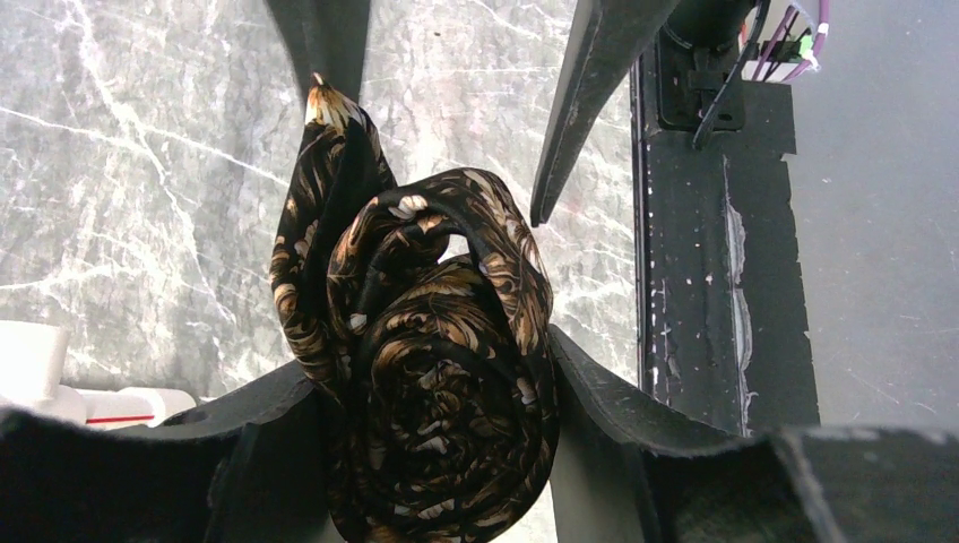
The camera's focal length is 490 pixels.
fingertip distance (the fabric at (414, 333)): 5.3 cm.
